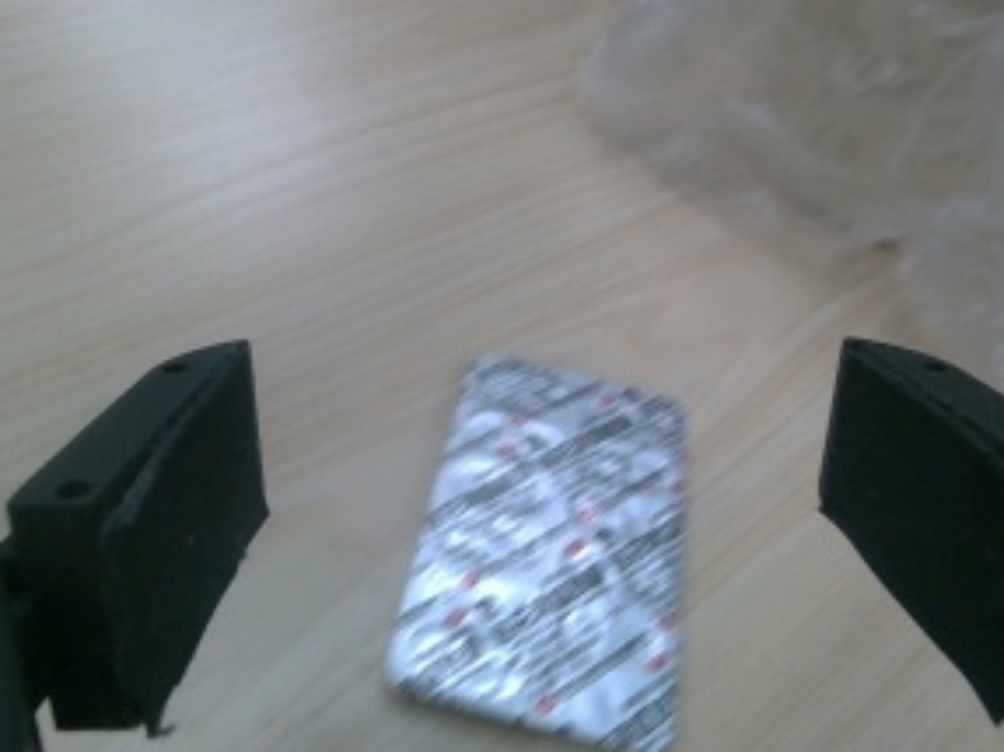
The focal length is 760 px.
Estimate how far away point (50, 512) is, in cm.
6.4
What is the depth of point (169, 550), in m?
0.074
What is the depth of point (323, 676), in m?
0.153
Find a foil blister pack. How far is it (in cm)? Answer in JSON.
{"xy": [536, 624], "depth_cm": 15.7}
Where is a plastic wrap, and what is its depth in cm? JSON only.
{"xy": [918, 82], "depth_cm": 20.5}
